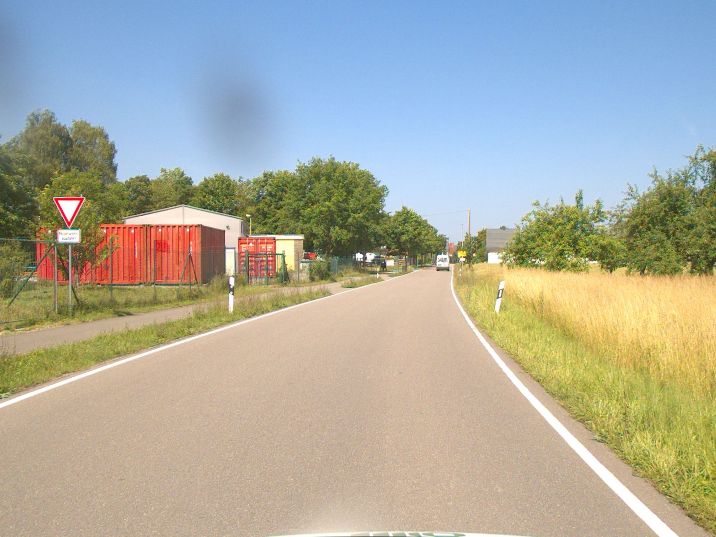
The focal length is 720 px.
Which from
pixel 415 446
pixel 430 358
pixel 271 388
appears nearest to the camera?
pixel 415 446

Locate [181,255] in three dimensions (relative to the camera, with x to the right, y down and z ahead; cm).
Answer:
(-794, -57, 3271)

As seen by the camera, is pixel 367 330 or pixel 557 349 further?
pixel 367 330

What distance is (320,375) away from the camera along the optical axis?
381 inches

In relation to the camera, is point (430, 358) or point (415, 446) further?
point (430, 358)

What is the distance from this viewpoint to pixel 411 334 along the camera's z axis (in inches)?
601

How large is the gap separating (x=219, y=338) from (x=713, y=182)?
3576cm

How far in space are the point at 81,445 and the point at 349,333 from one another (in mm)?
9845

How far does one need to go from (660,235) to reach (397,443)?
37.7m

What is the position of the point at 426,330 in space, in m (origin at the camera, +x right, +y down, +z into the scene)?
(1.55, 1.33, 16.40)

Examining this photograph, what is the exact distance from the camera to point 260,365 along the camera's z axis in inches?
417

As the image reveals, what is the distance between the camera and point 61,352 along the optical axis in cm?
1126

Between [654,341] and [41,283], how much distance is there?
28.0 metres

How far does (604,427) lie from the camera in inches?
259

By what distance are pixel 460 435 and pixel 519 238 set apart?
38.6 m

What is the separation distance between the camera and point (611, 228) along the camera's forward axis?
44976 millimetres

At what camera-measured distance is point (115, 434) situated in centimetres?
637

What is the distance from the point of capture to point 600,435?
6.27 metres

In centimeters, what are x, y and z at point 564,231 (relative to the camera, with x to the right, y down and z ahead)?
(1194, -206, 4155)

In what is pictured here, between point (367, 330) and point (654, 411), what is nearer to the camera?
point (654, 411)

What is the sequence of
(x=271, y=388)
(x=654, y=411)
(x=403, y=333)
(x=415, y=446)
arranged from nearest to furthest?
(x=415, y=446)
(x=654, y=411)
(x=271, y=388)
(x=403, y=333)

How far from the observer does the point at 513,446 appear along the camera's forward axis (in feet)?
20.0

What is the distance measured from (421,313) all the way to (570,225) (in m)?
22.3
